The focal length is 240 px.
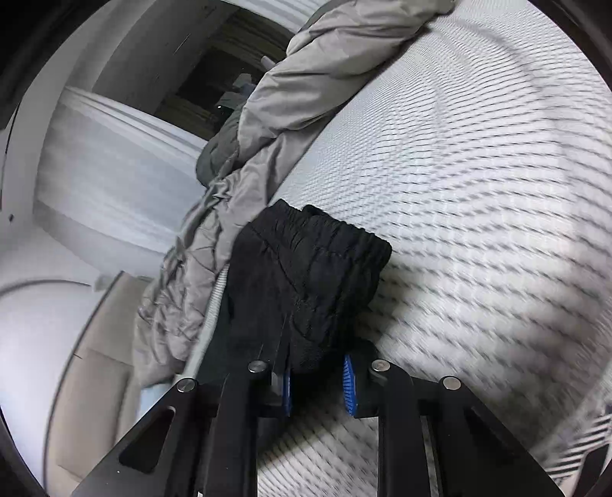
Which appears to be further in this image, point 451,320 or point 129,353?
point 129,353

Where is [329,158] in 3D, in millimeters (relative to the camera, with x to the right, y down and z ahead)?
(30, -167, 360)

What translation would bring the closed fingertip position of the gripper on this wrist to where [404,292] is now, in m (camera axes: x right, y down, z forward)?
(0.056, -0.017, 0.006)

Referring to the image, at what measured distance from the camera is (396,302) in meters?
0.136

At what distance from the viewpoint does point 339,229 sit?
0.377 ft

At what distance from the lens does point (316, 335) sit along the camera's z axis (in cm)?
10.1

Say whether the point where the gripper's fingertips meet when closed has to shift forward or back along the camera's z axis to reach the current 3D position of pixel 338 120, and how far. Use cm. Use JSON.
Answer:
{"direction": "forward", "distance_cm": 28.8}

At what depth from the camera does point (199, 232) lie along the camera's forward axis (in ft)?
2.641

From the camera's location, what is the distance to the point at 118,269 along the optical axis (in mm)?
1846

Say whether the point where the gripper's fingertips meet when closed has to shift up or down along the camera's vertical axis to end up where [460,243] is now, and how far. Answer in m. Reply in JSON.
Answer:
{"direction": "up", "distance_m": 0.046}

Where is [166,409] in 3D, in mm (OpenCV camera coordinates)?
(-44, 45, 51)

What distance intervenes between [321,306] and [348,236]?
0.035 meters

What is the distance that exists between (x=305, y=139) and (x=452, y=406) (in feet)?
1.884

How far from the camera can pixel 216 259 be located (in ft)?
2.585

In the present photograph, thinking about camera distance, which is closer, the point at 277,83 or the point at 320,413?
the point at 320,413

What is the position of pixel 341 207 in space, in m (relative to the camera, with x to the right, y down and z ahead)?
(0.033, -0.057, 0.247)

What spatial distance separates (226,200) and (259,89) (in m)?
0.375

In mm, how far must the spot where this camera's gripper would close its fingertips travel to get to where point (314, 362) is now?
32

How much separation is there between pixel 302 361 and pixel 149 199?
2219mm

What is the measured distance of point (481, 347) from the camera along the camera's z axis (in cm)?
8.1

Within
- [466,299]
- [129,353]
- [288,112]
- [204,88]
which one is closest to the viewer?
[466,299]

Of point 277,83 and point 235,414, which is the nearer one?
point 235,414

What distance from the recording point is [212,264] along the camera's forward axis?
0.795 m

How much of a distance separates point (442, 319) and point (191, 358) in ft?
2.900

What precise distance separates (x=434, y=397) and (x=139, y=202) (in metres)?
2.321

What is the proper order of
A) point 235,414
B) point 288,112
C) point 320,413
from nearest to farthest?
point 235,414
point 320,413
point 288,112

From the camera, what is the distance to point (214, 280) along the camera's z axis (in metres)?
0.800
